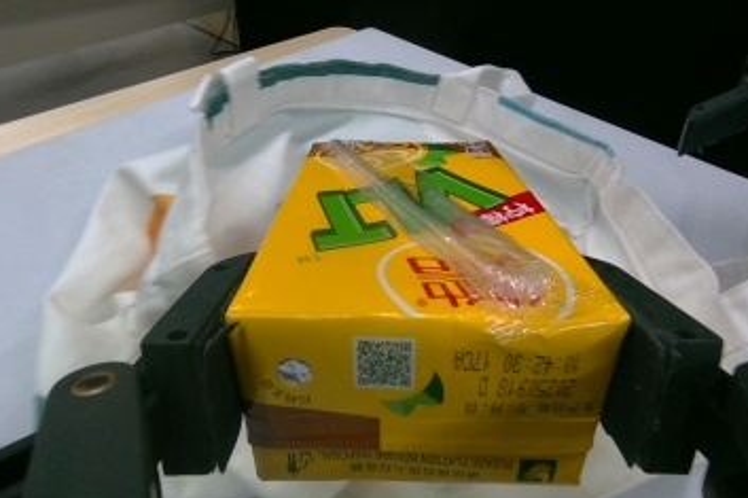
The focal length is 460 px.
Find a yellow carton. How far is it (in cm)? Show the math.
Pixel: (393, 395)
Edges: (229, 307), (626, 314)
Apparent size = √((626 - 229)² + (314 - 307)²) = 397 px
Physical size ≈ 6.2 cm
Distance from the camera = focal length × physical size / apparent size = 460 × 6.2 / 397 = 7.2 cm
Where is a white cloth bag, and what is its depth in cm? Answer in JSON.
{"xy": [187, 202], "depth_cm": 17.2}
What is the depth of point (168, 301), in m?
0.153
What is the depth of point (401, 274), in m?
0.079
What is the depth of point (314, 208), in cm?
10.0
